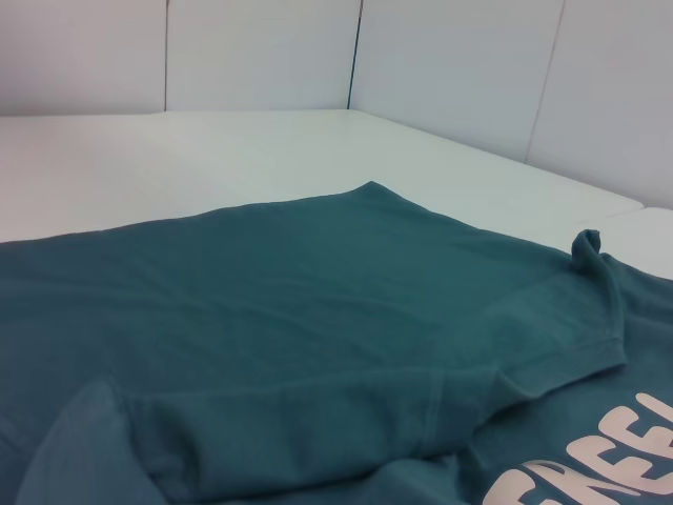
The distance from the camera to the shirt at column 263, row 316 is 17 in.
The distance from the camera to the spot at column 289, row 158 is 33 in.
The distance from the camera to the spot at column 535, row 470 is 12 in.
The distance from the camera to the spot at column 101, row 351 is 14 in.
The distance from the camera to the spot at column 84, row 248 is 19 in.
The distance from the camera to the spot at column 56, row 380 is 13 in.
